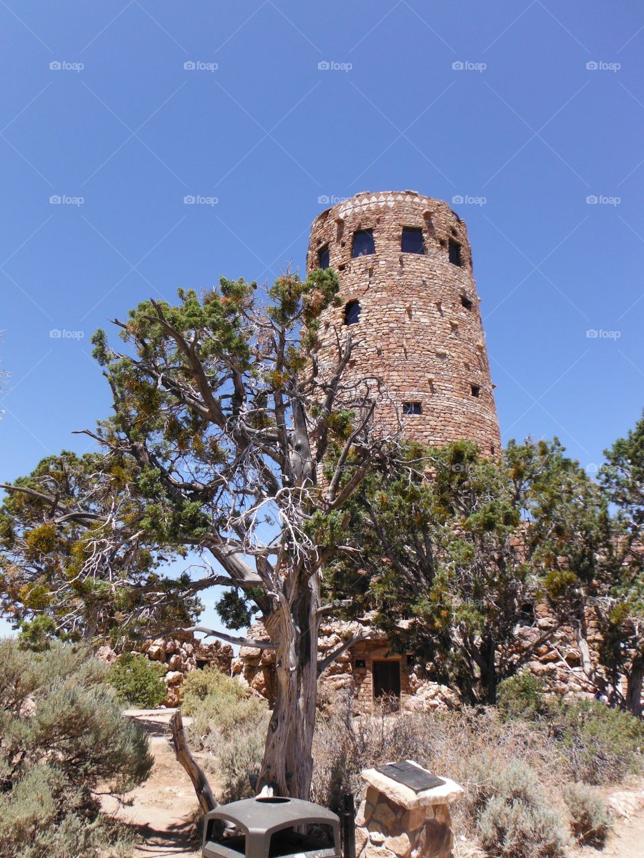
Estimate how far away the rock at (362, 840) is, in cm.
567.0
